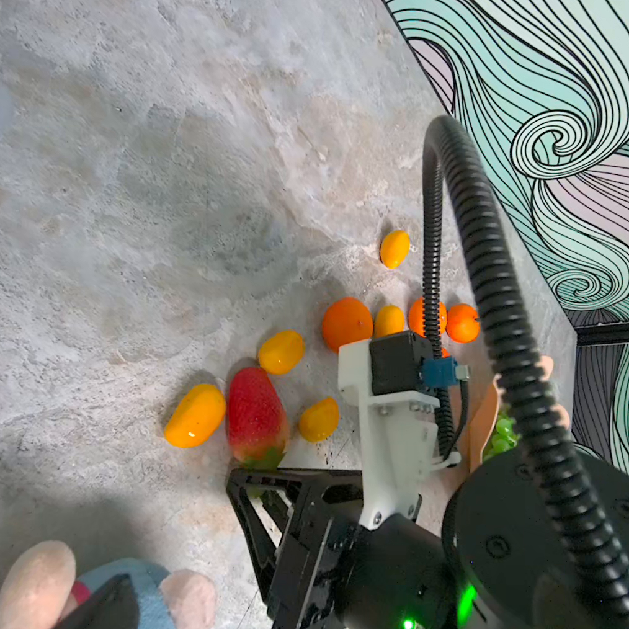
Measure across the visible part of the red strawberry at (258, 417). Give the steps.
True span: about 3.7 cm
Edge pixels: (227, 416), (287, 419)
Span in pixels = sqrt((287 - 227)^2 + (419 - 416)^2) = 60 px
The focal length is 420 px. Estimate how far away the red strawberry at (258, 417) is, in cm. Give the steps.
Distance = focal length * true span / span in pixels = 420 * 3.7 / 60 = 25.9 cm
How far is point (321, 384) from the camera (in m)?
0.338
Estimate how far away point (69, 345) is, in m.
0.214
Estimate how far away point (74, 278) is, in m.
0.217
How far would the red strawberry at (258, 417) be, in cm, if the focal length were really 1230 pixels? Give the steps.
Distance = focal length * true span / span in pixels = 1230 * 3.7 / 60 = 75.8 cm
